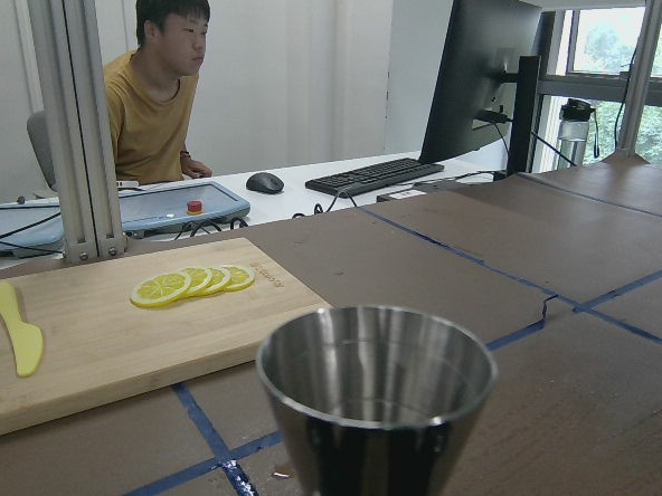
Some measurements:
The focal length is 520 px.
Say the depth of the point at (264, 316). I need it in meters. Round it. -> 0.47 meters.
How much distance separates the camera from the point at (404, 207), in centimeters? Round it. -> 86 centimeters.
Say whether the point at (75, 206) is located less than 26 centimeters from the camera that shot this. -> No.
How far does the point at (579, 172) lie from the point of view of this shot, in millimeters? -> 1121 millimeters.
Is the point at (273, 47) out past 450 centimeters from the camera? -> No.
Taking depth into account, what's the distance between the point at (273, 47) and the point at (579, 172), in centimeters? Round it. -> 200 centimeters.
